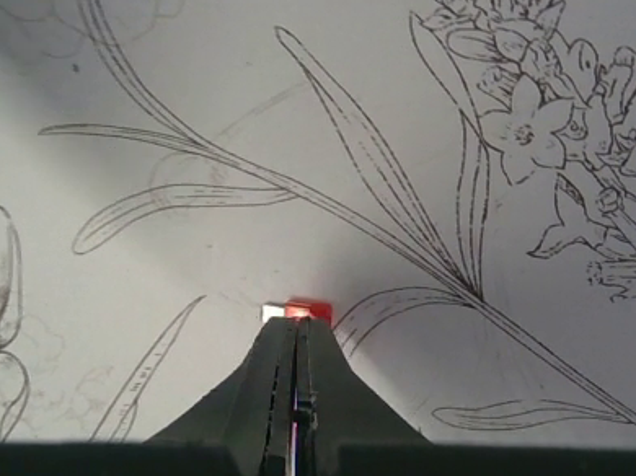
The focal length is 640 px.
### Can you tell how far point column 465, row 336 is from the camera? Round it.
Estimated at 16 cm.

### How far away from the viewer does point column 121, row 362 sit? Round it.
18 cm or so.

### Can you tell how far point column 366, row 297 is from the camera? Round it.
17 cm or so.

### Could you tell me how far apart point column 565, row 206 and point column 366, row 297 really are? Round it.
They're about 5 cm apart.

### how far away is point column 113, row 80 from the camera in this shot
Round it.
Roughly 17 cm from the viewpoint.

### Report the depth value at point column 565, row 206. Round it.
The camera is 15 cm from point column 565, row 206.

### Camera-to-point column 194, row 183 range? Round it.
17 cm, roughly.

